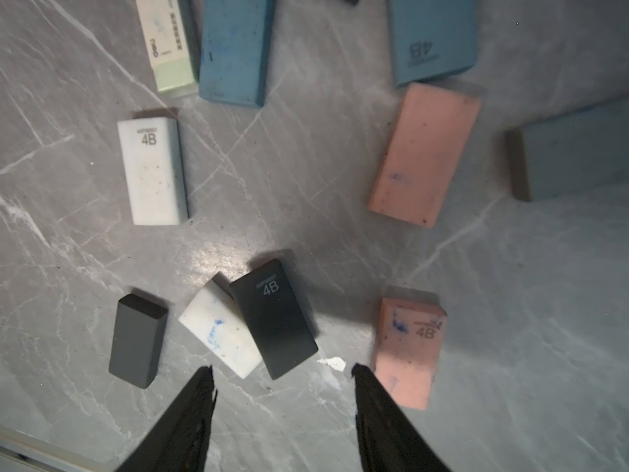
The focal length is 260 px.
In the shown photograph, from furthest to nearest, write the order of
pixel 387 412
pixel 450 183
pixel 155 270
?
pixel 155 270, pixel 450 183, pixel 387 412

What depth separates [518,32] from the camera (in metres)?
0.099

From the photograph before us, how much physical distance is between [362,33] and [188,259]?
12.0 centimetres

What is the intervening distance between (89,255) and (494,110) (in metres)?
0.200

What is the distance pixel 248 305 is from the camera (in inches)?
4.46

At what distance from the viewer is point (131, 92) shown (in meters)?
0.111

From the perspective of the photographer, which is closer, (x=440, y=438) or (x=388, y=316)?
(x=388, y=316)

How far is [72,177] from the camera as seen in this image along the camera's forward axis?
12.3 cm

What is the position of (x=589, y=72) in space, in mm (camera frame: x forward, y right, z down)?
(100, 92, -52)

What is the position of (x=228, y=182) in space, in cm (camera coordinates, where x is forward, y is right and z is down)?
(11.8, -4.0, -2.3)

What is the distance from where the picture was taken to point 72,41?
0.108 meters

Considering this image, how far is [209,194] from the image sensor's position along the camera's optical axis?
0.120m

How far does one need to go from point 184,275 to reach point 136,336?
0.041m

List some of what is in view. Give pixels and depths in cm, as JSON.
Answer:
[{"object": "blue-stained white eraser", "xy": [220, 332], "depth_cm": 12.7}, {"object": "grey eraser", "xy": [593, 155], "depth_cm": 9.8}, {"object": "marble table", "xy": [37, 245], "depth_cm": 13.5}]

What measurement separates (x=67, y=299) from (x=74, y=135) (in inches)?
3.53

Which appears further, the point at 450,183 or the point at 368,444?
the point at 450,183

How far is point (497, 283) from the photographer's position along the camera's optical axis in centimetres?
12.0

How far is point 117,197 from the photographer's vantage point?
0.124 metres
